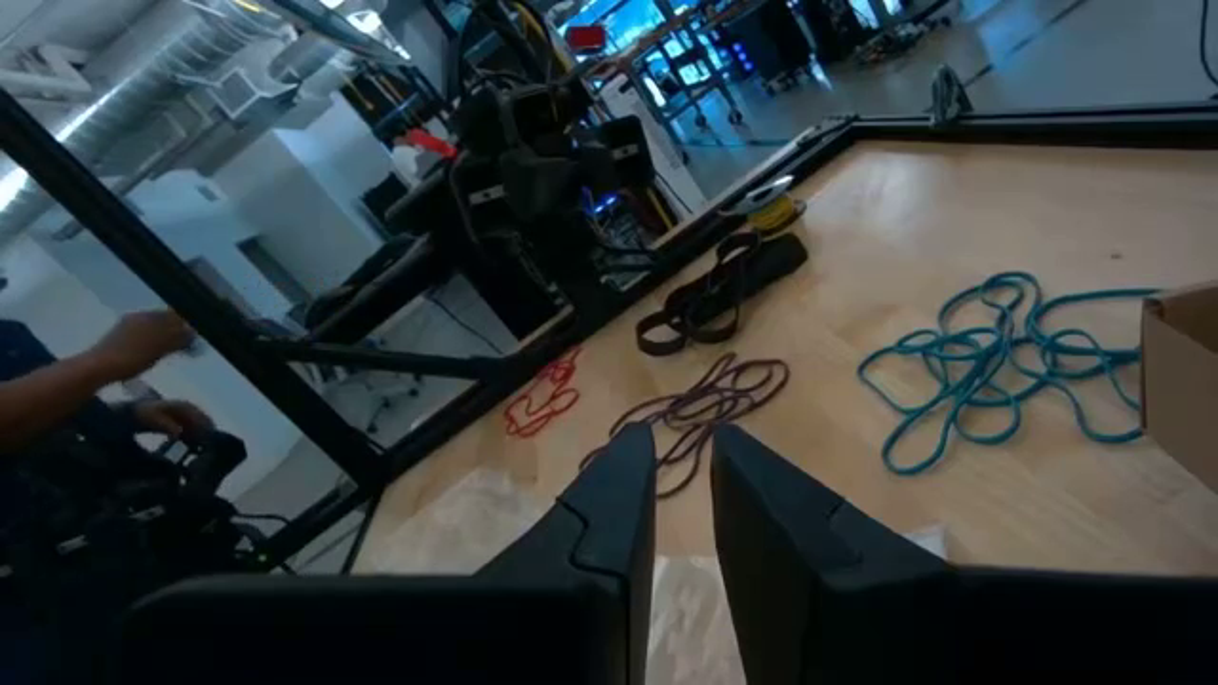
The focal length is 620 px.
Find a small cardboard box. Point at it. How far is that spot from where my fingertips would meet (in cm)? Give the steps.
Where the fingertips would meet: pixel (673, 449), depth ≈ 10.9 cm
Small cardboard box: pixel (1182, 311), depth ≈ 18.4 cm
Forward = object depth - fingertip depth = 18.4 - 10.9 = 7.5 cm
Right of the fingertips ≈ 16.1 cm
Down from the fingertips ≈ -2.9 cm
Total distance = √(forward² + right² + down²) = √(7.5² + 16.1² + (-2.9)²) = 18.0 cm
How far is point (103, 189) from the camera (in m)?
0.64
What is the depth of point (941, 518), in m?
0.26
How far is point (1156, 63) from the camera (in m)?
1.87
